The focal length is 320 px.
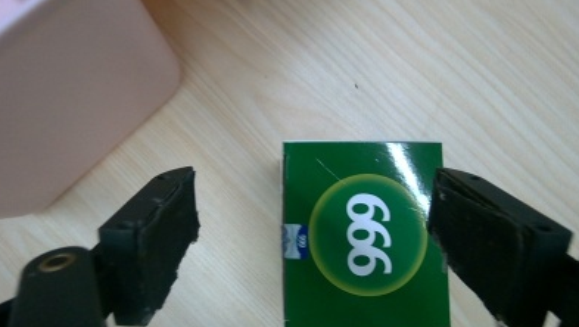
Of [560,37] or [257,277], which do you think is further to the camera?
[560,37]

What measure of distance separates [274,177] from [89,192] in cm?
12.7

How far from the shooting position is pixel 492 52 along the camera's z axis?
0.239 m

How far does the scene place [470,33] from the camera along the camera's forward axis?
9.45 inches

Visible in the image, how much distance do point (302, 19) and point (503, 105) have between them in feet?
0.524

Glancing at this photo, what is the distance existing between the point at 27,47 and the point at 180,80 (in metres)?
0.121

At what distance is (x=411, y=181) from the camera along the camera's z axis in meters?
0.150

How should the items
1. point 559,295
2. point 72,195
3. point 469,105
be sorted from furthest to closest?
point 469,105 > point 72,195 > point 559,295

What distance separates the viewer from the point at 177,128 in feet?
0.729

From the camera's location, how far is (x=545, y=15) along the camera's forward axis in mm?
244

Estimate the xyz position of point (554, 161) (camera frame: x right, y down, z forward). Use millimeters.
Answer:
(193, -2, 235)

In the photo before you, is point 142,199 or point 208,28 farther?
point 208,28

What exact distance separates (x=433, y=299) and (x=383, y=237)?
3.5 centimetres

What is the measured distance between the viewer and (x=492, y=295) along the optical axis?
7.0cm

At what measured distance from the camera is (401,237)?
0.479 ft

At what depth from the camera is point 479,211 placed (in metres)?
0.073

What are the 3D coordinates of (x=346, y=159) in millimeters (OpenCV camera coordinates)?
(26, -2, 149)

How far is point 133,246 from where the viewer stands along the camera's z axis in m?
0.063

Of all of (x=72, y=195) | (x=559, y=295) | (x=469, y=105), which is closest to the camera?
(x=559, y=295)

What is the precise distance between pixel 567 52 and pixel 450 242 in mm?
251

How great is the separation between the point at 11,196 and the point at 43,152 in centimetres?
3.4

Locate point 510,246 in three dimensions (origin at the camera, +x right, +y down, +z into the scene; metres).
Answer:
(0.044, 0.017, 0.065)

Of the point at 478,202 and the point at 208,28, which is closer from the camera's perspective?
the point at 478,202
